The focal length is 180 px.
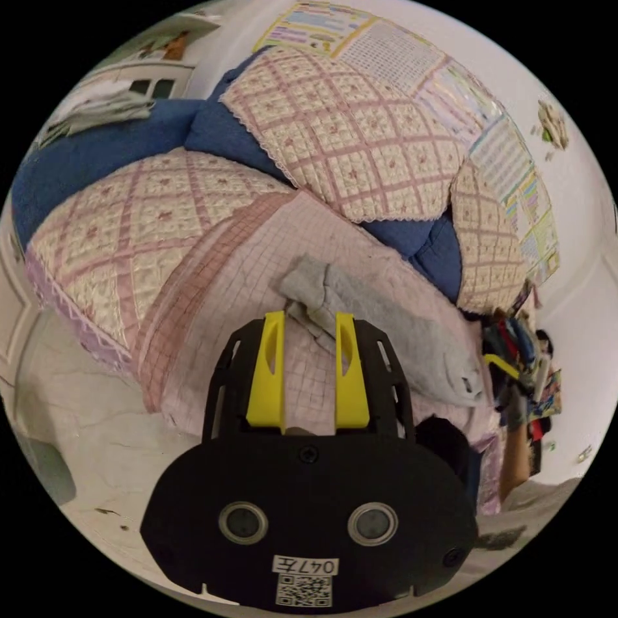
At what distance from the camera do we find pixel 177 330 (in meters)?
0.272

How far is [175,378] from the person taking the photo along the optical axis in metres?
0.247

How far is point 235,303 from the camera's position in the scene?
34.9 cm

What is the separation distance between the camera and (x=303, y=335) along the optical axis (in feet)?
1.262

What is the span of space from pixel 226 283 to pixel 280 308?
0.125 meters

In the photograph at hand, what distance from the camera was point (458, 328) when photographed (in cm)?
97.7

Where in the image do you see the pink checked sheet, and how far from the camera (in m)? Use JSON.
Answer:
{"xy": [211, 302], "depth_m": 0.325}

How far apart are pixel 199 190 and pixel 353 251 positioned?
617 mm

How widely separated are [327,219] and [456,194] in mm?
891

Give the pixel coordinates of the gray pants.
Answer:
[413, 341]

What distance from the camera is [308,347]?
377mm

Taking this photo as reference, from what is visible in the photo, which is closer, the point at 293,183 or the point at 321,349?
the point at 321,349

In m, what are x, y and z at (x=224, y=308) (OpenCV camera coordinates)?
(-0.162, -0.003, 0.333)

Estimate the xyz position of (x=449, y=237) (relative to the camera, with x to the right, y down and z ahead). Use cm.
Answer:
(89.5, -46.7, 92.2)

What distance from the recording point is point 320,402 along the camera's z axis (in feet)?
1.098

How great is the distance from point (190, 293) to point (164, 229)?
0.228 metres

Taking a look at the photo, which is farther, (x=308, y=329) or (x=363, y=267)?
(x=363, y=267)

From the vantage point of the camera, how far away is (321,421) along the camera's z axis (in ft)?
1.036

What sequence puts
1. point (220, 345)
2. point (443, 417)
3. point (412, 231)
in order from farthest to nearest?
point (412, 231), point (443, 417), point (220, 345)
